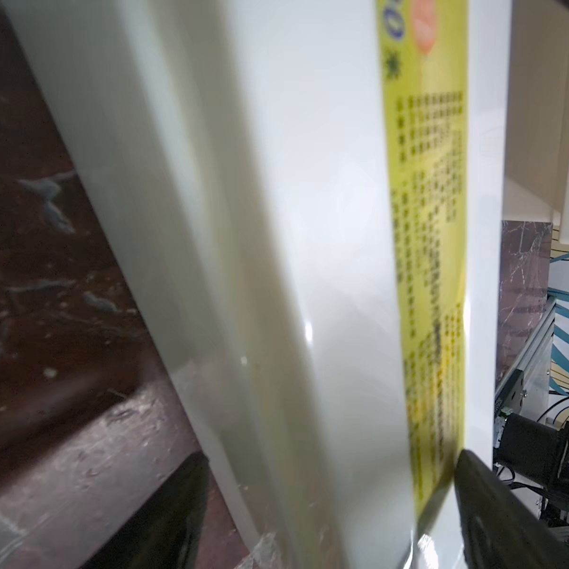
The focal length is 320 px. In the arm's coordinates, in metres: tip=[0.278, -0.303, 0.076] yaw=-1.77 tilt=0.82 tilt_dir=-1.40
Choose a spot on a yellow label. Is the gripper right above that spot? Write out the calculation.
Yellow label: pixel (422, 26)
Going straight down, the gripper lands at: (328, 464)
Error right in the picture ~ -0.004 m
Error up in the picture ~ 0.097 m
Picture right, in the arm's axes = (cos(yaw), sin(yaw)) = (cos(-1.77), sin(-1.77)) = (-0.198, -0.980)
Picture up, in the arm's axes = (-sin(yaw), cos(yaw)) = (0.980, -0.198)
Move = error right * picture right + error up * picture up = -0.004 * (-0.198, -0.980) + 0.097 * (0.980, -0.198) = (0.096, -0.015) m
New position = tip + move = (0.278, -0.303) + (0.096, -0.015) = (0.374, -0.318) m
Distance to move = sqrt(0.096**2 + (-0.015)**2) = 0.097 m
Lined up (within 0.02 m)? 0.097 >= 0.02, so no
